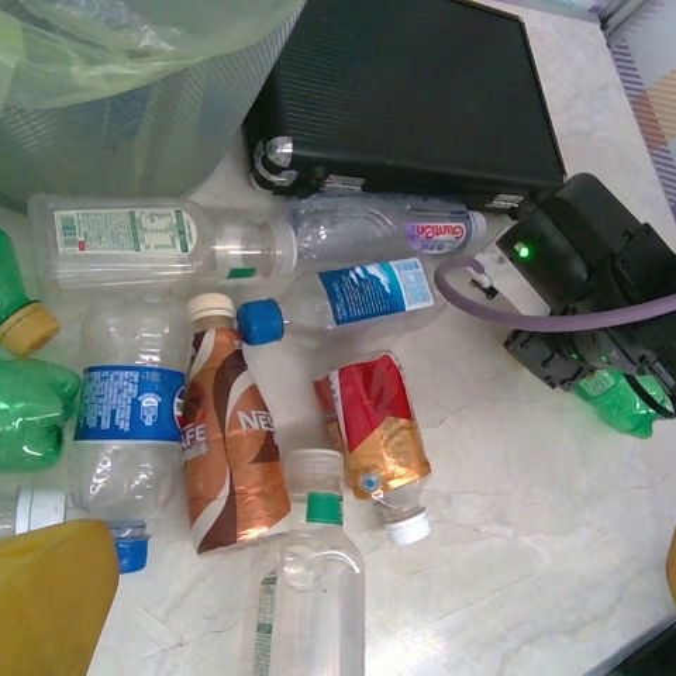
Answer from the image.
<question>After a pan to centre the brown-label bottle at pixel <233, 468> that goes twice as far as needed, on which side of centre does the brown-label bottle at pixel <233, 468> end up, left or right?</question>
<answer>right</answer>
<question>If a marble started at the brown-label bottle at pixel <233, 468> and rolled straight toward the right edge of the photo, would it cross the photo's centre line?</question>
<answer>yes</answer>
